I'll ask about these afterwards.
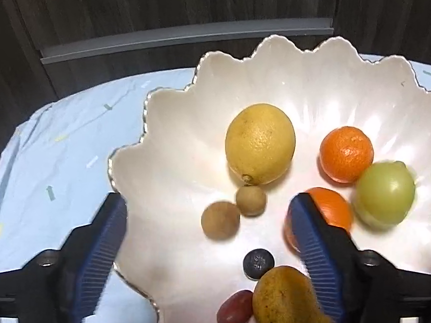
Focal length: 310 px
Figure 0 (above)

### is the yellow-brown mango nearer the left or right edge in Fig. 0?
Right

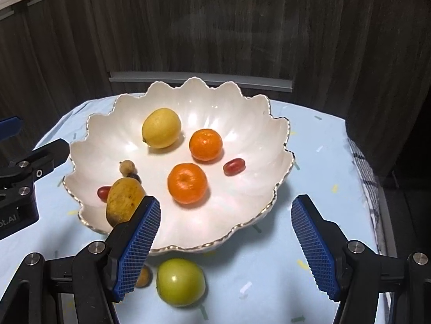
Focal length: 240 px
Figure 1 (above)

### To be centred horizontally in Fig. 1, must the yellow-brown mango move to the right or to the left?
Right

